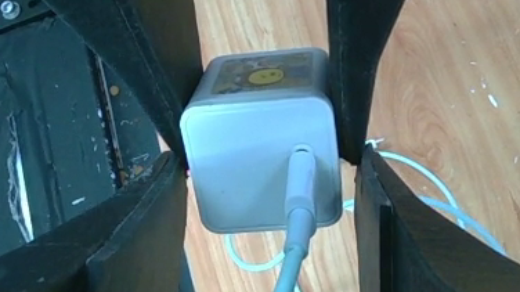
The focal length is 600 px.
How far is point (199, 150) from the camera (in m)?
0.13
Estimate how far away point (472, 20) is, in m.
0.38
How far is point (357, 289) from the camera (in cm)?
35.0
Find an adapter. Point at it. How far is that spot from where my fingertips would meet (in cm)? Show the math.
Where the fingertips would meet: pixel (272, 166), depth ≈ 14.9 cm
Adapter: pixel (259, 115), depth ≈ 12.3 cm
Ahead = object depth - fingertip depth = 12.3 - 14.9 = -2.6 cm
Right of the fingertips ≈ -0.2 cm
Down from the fingertips ≈ -1.4 cm
Distance = sqrt(ahead^2 + right^2 + down^2) = sqrt((-2.6)^2 + (-0.2)^2 + (-1.4)^2) = 3.0 cm
